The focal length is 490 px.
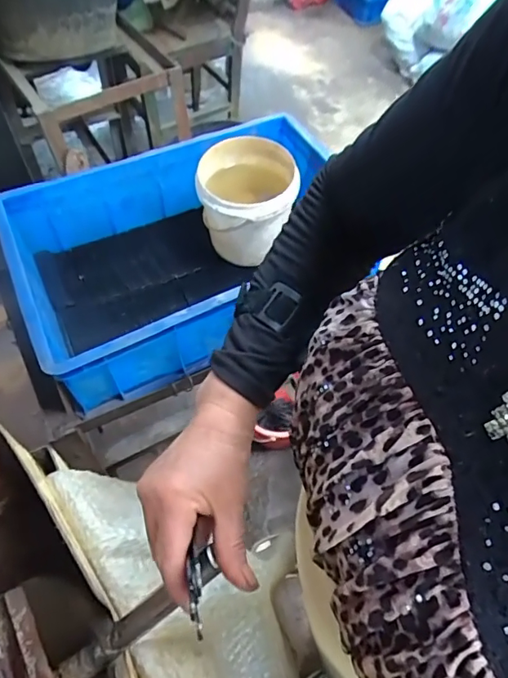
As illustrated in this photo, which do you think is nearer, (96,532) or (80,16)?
(96,532)

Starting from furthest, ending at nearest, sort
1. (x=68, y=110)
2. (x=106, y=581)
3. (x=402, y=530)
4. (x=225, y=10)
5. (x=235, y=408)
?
(x=225, y=10)
(x=68, y=110)
(x=106, y=581)
(x=235, y=408)
(x=402, y=530)

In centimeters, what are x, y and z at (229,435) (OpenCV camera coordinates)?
(-1.8, 7.0, 35.4)

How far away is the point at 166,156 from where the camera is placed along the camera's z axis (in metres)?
0.82

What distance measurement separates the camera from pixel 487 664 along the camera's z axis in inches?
7.12

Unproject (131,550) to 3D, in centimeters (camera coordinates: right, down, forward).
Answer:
(-12.8, 21.9, 50.7)

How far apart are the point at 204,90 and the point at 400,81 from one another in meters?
1.02

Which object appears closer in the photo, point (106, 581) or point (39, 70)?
point (106, 581)

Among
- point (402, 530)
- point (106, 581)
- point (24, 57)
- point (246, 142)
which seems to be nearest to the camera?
point (402, 530)

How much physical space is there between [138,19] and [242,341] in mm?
1934

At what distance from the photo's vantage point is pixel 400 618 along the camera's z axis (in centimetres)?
20.5

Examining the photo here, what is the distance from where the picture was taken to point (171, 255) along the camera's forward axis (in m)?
0.89

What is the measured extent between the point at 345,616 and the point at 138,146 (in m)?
2.54

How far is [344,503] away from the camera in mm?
241

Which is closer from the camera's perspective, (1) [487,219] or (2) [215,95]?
(1) [487,219]

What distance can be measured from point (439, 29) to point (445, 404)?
2.70 metres

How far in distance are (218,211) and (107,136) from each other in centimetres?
152.8

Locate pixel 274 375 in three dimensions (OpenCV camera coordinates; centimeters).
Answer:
(1.6, 2.8, 37.7)

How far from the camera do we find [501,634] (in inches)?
7.15

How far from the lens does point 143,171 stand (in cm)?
82.6

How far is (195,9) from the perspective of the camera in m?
1.80

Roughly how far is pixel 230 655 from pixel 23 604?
0.24m

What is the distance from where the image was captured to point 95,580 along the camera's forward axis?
48.4 centimetres
